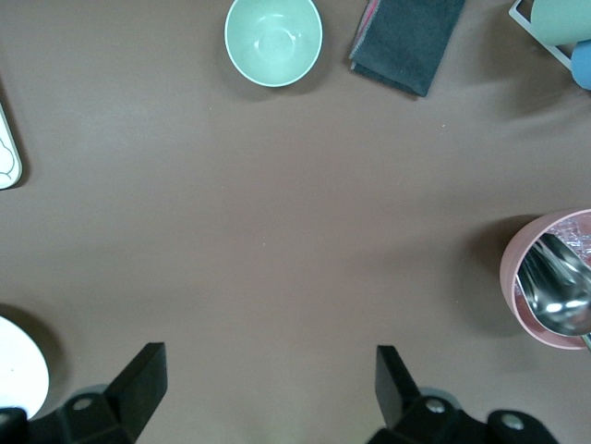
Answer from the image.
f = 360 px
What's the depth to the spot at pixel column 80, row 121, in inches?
Roughly 20.2 in from the viewpoint.

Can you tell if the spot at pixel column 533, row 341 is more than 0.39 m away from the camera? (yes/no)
Yes

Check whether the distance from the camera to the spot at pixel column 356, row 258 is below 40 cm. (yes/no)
No

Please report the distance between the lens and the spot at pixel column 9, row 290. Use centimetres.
57.3 cm, roughly.

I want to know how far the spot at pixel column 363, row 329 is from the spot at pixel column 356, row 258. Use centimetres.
Just about 12.4 cm.

